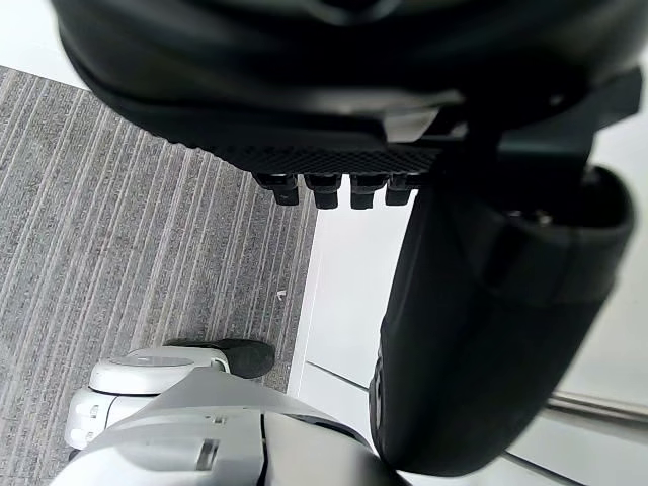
Question: How far off is point <382, 158> from whoever took this picture?
Answer: 0.061 m.

Question: How far off is point <602, 456> from whoever took this picture?
Answer: 0.146 m.

Question: How far off is point <17, 292> from whoever took this picture?
Answer: 0.499 m.

Question: How far off is point <254, 300> from whoever took this picture?
Answer: 0.623 m.

